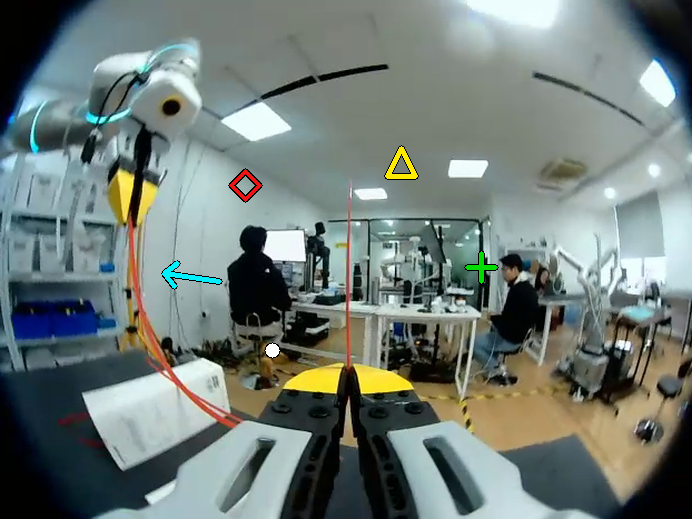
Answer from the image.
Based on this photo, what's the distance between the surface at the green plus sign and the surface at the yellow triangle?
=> 3.41 m
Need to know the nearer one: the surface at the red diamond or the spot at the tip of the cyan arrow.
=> The spot at the tip of the cyan arrow
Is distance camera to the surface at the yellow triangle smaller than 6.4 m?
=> Yes
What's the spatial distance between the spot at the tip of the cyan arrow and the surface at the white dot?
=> 1.45 m
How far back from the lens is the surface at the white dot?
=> 1.79 m
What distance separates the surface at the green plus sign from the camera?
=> 4.96 m
